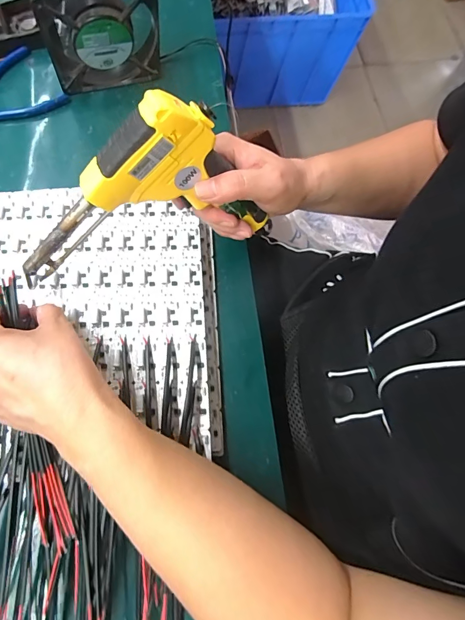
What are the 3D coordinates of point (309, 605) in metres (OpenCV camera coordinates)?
(0.033, 0.149, 0.221)

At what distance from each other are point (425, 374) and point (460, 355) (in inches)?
0.78

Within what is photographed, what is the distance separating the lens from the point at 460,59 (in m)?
1.74

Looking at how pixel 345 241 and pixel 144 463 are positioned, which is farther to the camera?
pixel 345 241

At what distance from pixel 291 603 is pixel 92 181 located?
0.848ft

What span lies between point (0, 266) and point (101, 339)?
0.384ft

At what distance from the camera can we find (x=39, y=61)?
0.38 metres

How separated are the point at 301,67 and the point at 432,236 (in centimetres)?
134.7

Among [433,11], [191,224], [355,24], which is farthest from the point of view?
[433,11]

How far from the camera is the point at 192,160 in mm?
224

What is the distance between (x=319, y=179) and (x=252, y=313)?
13.0 cm

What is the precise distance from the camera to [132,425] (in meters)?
0.22

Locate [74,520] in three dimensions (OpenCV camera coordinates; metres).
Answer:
(-0.115, 0.145, 0.256)

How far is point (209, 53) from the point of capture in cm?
41.6

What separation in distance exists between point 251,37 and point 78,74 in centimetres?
98.1

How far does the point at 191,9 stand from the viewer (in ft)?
1.45

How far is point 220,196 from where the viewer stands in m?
0.24

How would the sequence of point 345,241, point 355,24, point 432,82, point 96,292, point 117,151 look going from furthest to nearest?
point 432,82 > point 355,24 > point 345,241 > point 96,292 > point 117,151

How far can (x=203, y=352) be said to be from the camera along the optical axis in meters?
0.30

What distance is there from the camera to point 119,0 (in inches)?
12.02

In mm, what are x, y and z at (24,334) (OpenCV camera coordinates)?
(-137, 15, 215)

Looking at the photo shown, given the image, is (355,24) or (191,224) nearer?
(191,224)
